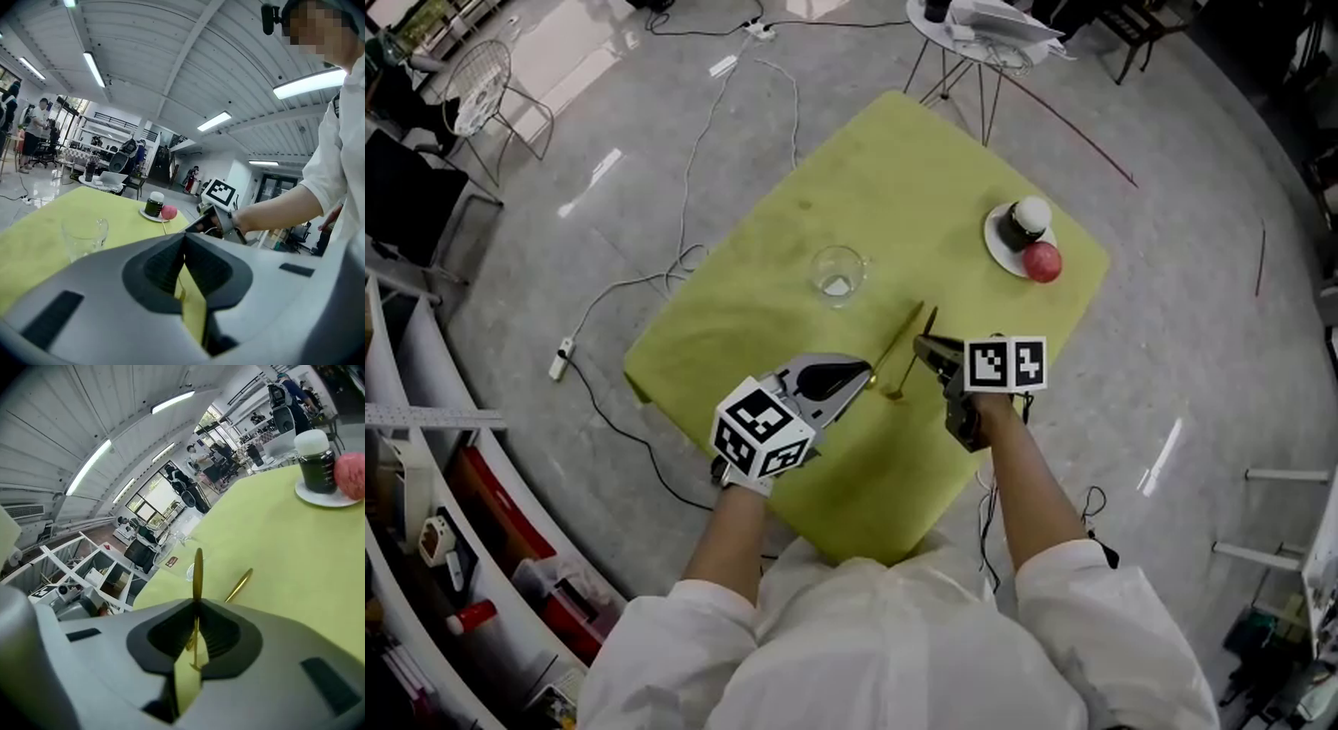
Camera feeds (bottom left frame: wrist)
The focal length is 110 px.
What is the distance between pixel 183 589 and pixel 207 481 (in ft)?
10.267

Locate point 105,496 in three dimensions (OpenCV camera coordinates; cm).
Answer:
(-250.5, -159.8, 296.2)

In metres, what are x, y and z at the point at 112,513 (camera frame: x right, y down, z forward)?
(-2.827, -1.331, 3.941)

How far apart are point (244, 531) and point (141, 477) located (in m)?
4.772

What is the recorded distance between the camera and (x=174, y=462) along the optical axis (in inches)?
146.72

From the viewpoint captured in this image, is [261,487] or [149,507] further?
[149,507]

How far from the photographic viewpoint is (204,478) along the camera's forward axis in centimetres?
251.6

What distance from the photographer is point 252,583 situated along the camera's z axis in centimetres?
12.8

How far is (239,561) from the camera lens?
0.171m

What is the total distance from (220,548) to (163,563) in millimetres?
129

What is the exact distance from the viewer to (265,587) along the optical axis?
0.360 feet

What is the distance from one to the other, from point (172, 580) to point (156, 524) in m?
4.279

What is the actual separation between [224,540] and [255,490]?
0.622ft

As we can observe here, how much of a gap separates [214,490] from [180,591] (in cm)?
318.0

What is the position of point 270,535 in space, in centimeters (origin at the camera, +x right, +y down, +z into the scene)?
(14.2, -1.9, 14.0)

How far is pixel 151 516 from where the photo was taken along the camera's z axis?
13.818 feet

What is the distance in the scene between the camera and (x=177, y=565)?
0.212m

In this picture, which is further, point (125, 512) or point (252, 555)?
point (125, 512)

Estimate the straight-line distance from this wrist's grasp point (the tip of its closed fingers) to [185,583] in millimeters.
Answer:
159

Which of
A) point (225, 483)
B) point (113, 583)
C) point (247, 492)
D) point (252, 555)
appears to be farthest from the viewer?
point (225, 483)

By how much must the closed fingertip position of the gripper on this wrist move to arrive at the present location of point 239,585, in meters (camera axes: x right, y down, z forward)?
(0.075, 0.007, 0.032)

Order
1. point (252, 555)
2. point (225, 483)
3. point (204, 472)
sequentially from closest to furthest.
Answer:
point (252, 555) < point (204, 472) < point (225, 483)

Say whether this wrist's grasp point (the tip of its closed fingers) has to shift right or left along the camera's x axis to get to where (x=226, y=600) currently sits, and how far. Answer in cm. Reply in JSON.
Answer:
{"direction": "right", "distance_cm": 5.6}

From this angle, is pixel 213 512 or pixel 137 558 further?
pixel 137 558

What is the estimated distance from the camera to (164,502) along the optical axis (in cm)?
414.4

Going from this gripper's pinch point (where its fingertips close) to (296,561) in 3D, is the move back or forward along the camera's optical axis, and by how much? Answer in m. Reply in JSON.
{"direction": "back", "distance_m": 0.019}

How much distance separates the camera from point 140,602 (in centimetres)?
40.2
